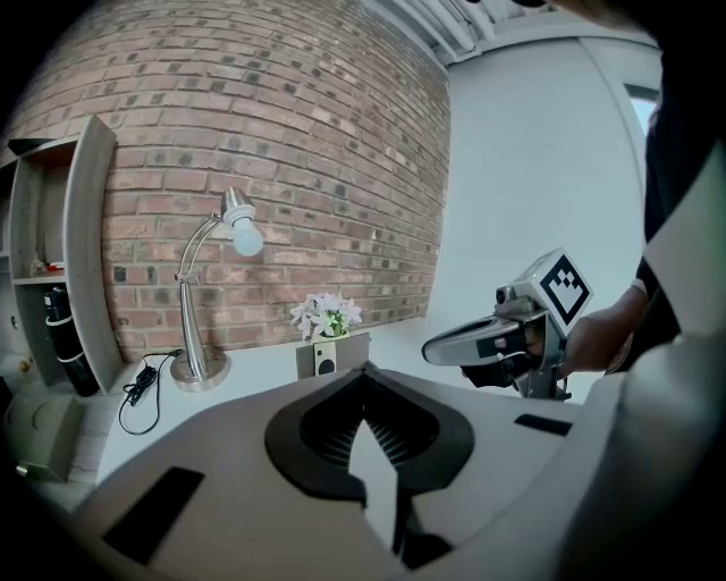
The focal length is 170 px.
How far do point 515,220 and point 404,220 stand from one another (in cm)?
60.2

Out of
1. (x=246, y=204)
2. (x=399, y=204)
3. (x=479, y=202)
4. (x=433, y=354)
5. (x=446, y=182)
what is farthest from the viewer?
(x=446, y=182)

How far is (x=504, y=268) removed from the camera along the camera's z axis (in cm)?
73.4

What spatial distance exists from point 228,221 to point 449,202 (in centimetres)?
109.1

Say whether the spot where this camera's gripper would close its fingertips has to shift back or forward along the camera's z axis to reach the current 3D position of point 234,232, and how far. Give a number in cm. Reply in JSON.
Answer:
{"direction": "forward", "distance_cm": 12.4}

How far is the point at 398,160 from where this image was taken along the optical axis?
633 mm

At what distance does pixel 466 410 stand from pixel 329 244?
557mm

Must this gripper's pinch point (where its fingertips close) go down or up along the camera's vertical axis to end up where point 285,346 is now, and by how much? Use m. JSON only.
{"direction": "down", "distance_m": 0.141}

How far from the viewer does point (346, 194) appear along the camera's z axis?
0.541m

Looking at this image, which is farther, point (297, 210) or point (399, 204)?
point (399, 204)

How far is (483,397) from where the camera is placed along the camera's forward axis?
0.055 m

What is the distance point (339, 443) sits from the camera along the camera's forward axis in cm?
7.0

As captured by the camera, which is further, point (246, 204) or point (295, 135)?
point (295, 135)

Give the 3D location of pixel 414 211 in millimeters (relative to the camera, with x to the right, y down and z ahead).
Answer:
(257, -367, 764)

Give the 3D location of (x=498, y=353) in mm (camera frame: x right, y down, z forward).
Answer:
(137, 66, 138)

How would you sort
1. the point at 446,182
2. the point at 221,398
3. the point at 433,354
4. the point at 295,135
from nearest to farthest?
the point at 433,354, the point at 221,398, the point at 295,135, the point at 446,182

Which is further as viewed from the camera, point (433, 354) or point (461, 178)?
point (461, 178)

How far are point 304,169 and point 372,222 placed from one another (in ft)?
1.011

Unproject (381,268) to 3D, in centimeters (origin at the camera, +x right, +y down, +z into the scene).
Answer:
(8.8, -8.3, 72.4)

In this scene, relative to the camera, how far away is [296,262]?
0.502m

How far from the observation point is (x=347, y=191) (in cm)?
53.8

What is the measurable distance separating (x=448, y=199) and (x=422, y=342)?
846mm

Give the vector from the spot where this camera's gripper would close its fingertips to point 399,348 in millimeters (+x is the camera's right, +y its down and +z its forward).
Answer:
(138, 177, 505)

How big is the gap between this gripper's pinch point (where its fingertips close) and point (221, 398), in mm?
397

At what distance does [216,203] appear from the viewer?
0.329 meters

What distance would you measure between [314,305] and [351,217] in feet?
1.092

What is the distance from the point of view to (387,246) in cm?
71.2
